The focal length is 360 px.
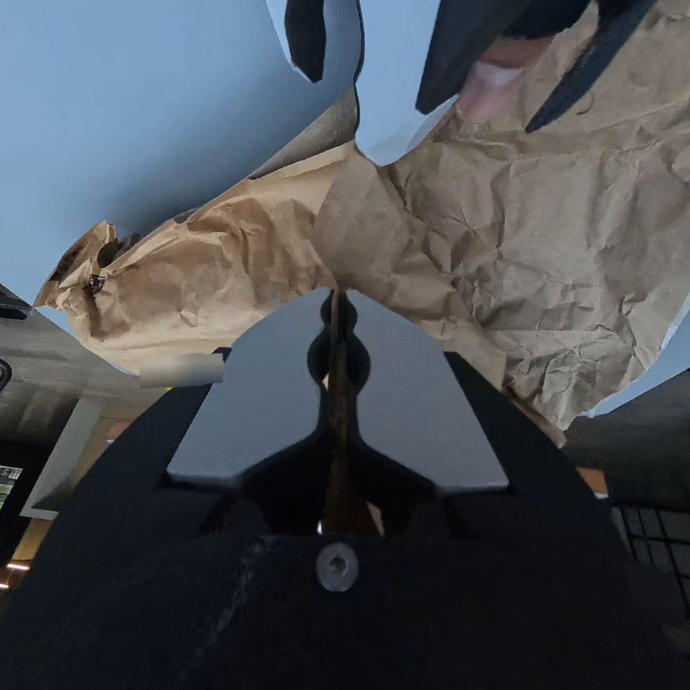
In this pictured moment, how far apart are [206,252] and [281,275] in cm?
4.6

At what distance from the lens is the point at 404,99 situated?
8.8 centimetres

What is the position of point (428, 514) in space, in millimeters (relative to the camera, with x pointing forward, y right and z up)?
(61, 14, -27)

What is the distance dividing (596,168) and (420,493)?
20.8 centimetres

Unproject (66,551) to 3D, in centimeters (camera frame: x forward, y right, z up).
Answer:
(5.4, -4.2, -3.0)

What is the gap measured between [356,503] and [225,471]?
0.050 metres

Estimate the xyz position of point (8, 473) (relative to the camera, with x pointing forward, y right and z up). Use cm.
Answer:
(489.8, -461.2, -173.1)

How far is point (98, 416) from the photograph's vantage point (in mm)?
3794

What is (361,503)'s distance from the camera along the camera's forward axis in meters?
0.103

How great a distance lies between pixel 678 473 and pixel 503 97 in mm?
4884

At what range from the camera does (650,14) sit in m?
0.124

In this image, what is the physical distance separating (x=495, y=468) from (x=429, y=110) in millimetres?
85

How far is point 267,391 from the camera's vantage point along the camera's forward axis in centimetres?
8.2

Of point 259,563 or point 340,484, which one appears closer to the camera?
point 259,563

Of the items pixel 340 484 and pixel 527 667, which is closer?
pixel 527 667

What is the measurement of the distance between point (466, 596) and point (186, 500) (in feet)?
0.147

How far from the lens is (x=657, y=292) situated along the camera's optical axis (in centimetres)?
21.4

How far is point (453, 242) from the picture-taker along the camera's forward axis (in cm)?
25.9

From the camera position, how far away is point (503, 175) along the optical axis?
20.6 centimetres

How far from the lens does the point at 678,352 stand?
1.208 ft
